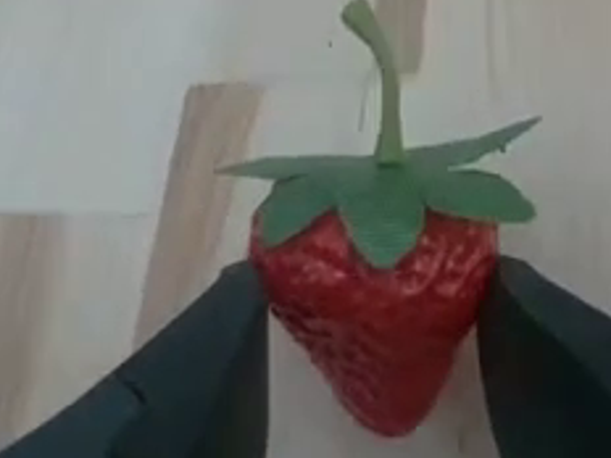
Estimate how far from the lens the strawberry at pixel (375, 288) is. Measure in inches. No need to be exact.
4 in
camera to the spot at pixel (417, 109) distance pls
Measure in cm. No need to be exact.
14 cm
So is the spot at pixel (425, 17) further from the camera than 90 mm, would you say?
yes
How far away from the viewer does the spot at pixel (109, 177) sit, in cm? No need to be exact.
16 cm
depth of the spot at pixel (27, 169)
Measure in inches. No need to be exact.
6 in
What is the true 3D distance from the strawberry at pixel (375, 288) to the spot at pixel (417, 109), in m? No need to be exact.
0.05 m
